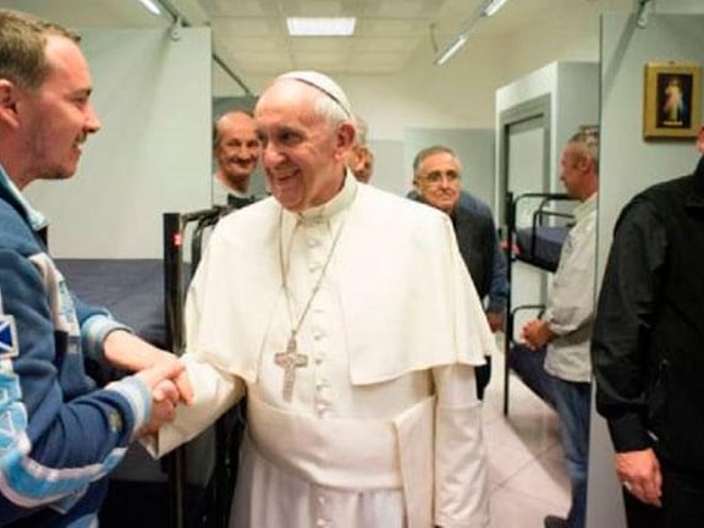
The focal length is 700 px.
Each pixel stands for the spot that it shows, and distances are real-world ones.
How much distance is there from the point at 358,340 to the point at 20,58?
83 centimetres

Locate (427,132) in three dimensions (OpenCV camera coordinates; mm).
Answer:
(814, -1428, 7653)

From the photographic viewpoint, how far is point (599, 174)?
2.54 metres

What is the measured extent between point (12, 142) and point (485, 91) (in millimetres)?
8187

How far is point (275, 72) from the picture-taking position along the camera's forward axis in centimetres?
903

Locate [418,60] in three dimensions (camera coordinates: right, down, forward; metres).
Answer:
(0.82, -2.51, 8.69)

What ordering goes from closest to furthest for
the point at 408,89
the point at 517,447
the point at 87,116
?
1. the point at 87,116
2. the point at 517,447
3. the point at 408,89

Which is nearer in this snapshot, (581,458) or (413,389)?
(413,389)

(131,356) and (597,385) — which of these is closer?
(131,356)

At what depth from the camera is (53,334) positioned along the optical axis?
0.91m

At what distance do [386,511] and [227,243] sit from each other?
27.1 inches

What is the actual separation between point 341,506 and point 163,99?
7.62 feet

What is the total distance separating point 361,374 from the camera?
4.75 feet

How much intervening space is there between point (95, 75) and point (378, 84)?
6010mm

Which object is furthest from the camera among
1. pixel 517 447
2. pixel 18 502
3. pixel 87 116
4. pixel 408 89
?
pixel 408 89

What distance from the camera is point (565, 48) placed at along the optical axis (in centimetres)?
680

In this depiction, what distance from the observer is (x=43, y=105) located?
39.0 inches

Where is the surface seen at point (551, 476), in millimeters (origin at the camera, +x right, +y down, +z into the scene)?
(1055, 1121, 3752)

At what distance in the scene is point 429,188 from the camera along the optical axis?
3.08 m

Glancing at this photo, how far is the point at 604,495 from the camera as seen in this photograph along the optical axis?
2.58 metres

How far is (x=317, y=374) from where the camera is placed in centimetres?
148

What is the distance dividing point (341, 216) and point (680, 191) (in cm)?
88

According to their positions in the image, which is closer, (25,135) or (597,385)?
(25,135)
